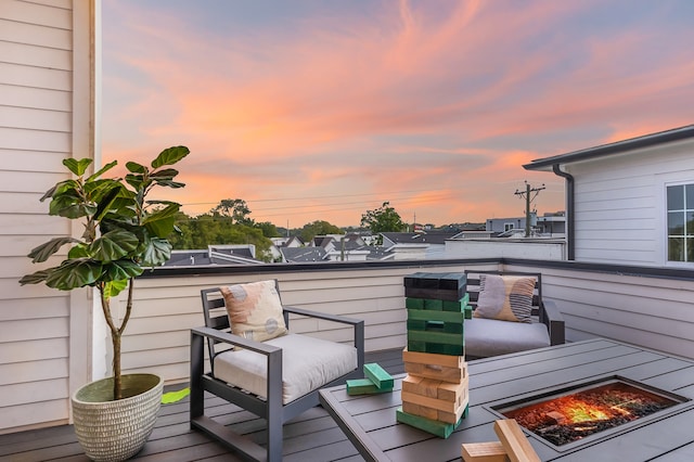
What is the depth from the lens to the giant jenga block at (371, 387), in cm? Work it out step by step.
Opposite edges: (346, 390), (392, 387)
True size across the line of sight ~ 18.4 cm
Size in pixels = sqrt((392 - 346)**2 + (390 - 387)**2) = 46 px
Focal length ~ 360 px
Depth = focal length * true size / size in pixels = 360 * 18.4 / 46 = 144.0 cm
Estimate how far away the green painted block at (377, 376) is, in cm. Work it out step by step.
Opposite edges: (364, 364), (392, 389)
True size across the line of sight ~ 15.1 cm
Size in pixels = sqrt((392 - 364)**2 + (389 - 364)**2) = 38 px
Depth = focal length * true size / size in pixels = 360 * 15.1 / 38 = 143.1 cm
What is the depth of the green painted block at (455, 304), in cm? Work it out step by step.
Opposite edges: (442, 309), (469, 300)
True size across the line of sight ~ 8.5 cm
Size in pixels = sqrt((469 - 442)**2 + (309 - 300)**2) = 28 px
Depth = focal length * true size / size in pixels = 360 * 8.5 / 28 = 109.3 cm
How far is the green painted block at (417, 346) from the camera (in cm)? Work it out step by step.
Opposite edges: (407, 347), (428, 349)
True size across the line of sight ~ 6.7 cm
Size in pixels = sqrt((428 - 407)**2 + (349 - 347)**2) = 21 px
Depth = focal length * true size / size in pixels = 360 * 6.7 / 21 = 114.9 cm
